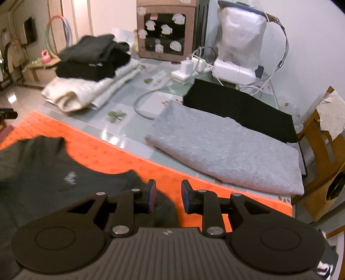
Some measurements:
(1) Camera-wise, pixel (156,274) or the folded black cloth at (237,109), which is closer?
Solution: pixel (156,274)
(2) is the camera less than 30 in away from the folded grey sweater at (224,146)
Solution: yep
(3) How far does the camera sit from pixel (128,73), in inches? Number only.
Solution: 19.2
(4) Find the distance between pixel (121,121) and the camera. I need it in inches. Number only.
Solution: 14.6
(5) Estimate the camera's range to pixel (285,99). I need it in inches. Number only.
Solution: 28.1
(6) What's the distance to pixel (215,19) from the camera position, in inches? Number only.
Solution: 22.6
